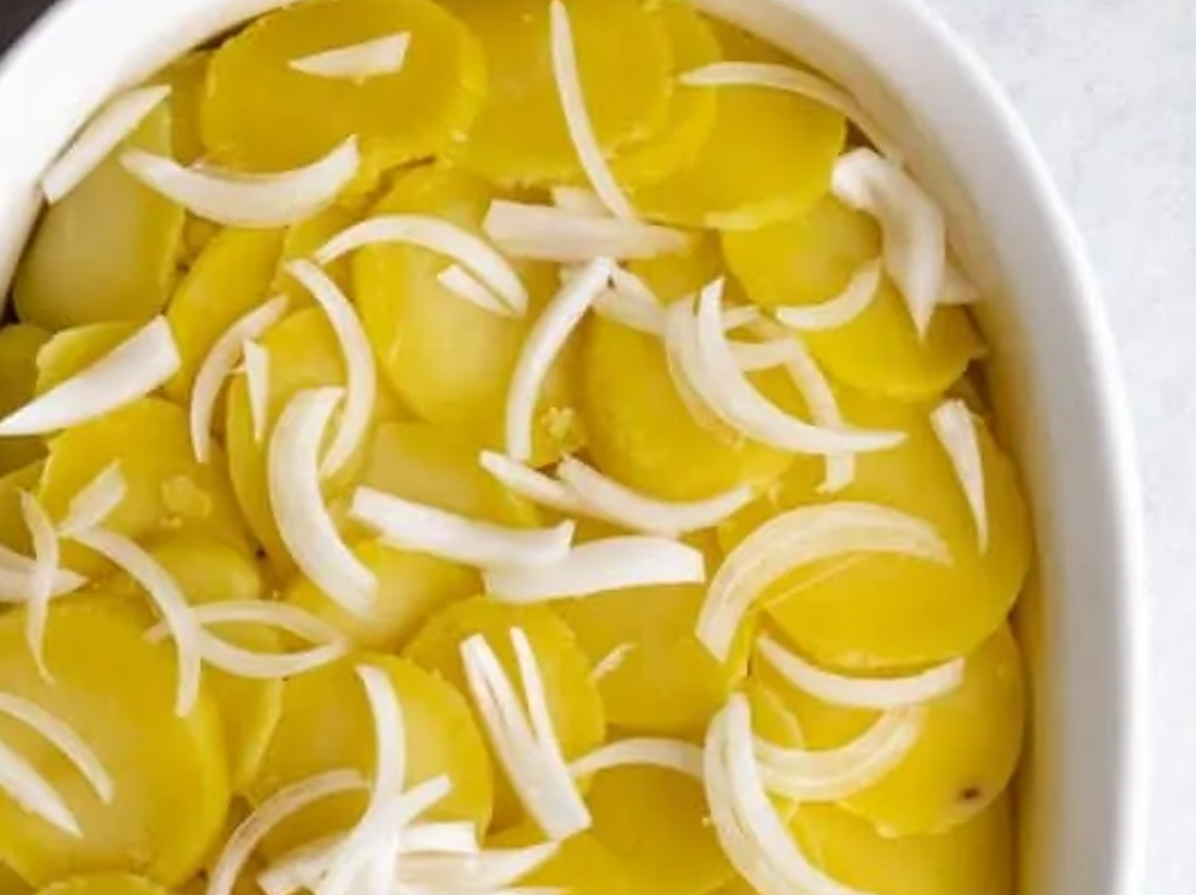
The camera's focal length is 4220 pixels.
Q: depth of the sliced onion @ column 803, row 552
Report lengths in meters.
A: 0.751 m.
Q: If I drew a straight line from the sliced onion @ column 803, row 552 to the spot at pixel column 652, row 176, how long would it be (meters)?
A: 0.074 m.
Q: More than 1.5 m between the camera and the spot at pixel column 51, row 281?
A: No.
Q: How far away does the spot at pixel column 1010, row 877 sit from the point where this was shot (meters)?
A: 0.776 m.
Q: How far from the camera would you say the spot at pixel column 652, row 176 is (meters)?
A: 0.762 m.
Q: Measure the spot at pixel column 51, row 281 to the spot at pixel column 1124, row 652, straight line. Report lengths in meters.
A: 0.206 m.
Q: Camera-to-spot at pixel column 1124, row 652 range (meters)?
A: 0.738 m.
